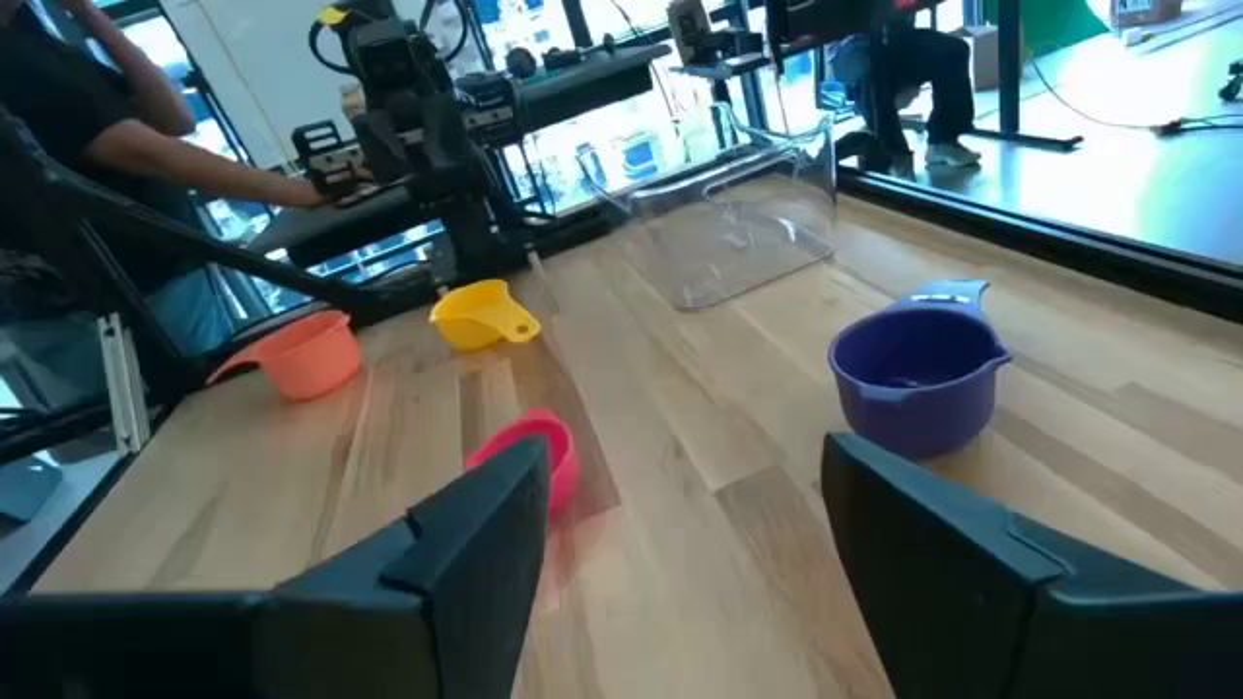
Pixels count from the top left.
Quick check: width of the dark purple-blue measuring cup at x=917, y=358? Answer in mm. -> 75 mm wide.
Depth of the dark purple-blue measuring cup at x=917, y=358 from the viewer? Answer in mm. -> 334 mm or so.
